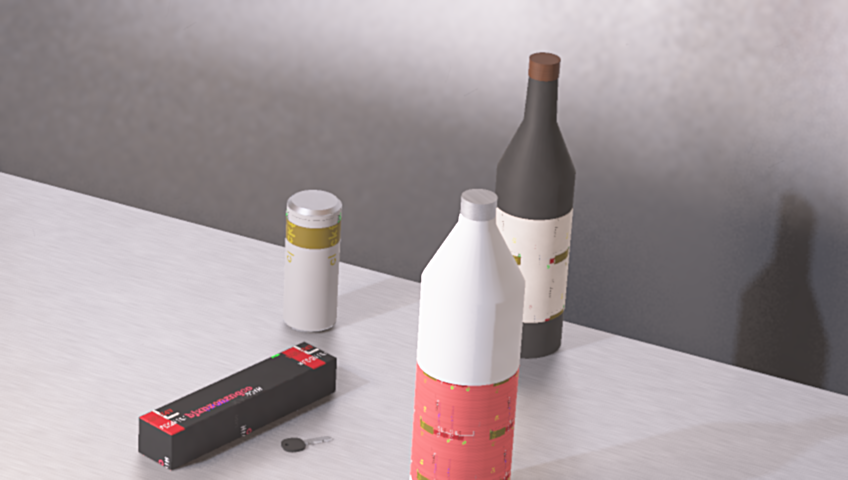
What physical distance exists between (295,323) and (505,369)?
1.414 feet

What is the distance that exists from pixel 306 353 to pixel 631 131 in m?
0.53

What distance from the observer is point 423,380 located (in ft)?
8.09

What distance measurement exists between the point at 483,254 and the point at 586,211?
2.404 feet

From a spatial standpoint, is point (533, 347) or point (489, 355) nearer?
point (489, 355)

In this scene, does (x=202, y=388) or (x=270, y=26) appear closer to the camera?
(x=202, y=388)

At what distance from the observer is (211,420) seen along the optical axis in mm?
2608

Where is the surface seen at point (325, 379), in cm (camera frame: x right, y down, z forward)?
(-9.3, 13.1, 271.5)

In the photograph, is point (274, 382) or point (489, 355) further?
point (274, 382)

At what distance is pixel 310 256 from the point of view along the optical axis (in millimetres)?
2796

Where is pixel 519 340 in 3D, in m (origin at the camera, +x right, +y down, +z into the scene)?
(0.081, 0.085, 2.457)

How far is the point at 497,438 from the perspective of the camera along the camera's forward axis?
2477mm

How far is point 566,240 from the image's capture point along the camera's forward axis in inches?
109.39

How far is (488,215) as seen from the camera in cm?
240.6

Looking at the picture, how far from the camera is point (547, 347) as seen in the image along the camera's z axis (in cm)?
281.7

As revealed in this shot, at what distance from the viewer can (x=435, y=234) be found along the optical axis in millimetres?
3227

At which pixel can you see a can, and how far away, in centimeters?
(312, 261), 279.9 centimeters

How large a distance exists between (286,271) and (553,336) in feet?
0.88
